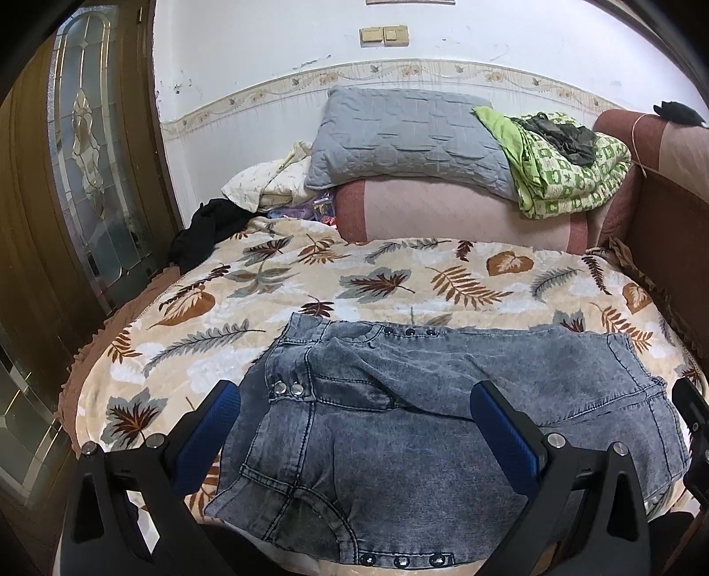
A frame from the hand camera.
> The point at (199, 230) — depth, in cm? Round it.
71 centimeters
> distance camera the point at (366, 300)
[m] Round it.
0.50 meters
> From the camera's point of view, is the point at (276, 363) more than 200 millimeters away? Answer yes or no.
yes
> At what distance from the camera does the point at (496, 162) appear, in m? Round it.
0.56 meters
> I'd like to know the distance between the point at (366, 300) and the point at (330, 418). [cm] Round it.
26 centimeters
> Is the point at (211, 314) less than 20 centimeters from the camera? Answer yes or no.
no
